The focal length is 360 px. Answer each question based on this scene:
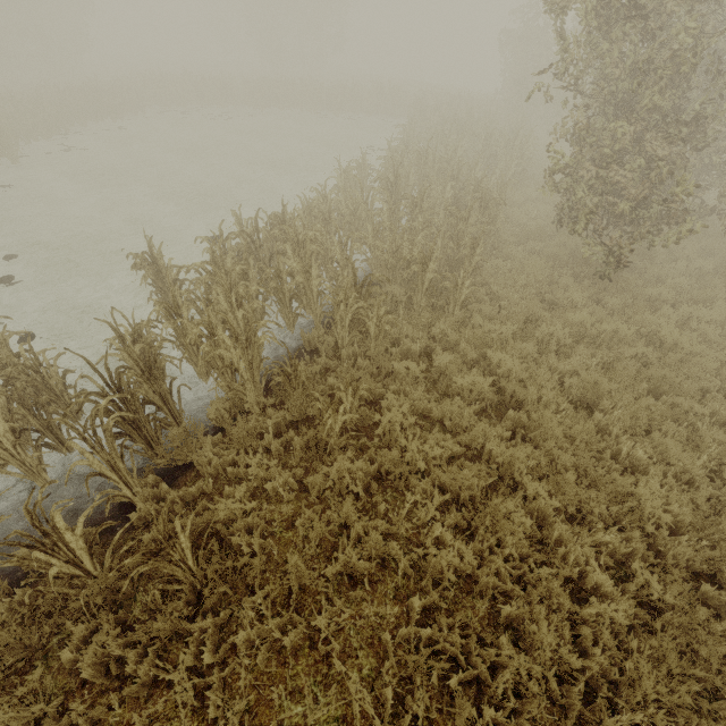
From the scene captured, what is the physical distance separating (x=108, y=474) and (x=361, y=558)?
3.12 metres

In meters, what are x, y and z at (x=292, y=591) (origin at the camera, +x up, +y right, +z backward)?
(-2.55, -0.79, -4.05)

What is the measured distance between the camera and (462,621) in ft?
12.2

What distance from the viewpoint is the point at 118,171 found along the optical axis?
16.6m

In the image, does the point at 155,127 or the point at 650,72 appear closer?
the point at 650,72

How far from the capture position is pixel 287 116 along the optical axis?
26.5m

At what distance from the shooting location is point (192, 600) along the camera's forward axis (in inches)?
152

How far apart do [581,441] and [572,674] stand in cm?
278

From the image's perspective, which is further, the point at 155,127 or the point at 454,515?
the point at 155,127

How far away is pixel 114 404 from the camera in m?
4.14

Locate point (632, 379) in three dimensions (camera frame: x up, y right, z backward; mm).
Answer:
(-274, 4488, -6047)

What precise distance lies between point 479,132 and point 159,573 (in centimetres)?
1838

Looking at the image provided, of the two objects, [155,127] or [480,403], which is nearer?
[480,403]

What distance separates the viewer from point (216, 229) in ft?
40.8

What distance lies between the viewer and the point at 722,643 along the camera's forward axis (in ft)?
11.6

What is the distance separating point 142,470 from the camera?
5.18 m

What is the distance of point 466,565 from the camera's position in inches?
153

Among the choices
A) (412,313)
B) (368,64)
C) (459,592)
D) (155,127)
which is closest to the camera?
(459,592)

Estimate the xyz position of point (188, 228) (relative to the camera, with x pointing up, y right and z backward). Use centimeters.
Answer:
(461, -598, -1246)

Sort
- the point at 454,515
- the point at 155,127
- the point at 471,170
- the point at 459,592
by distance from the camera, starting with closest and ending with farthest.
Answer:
1. the point at 459,592
2. the point at 454,515
3. the point at 471,170
4. the point at 155,127

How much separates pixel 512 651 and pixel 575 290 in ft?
22.8
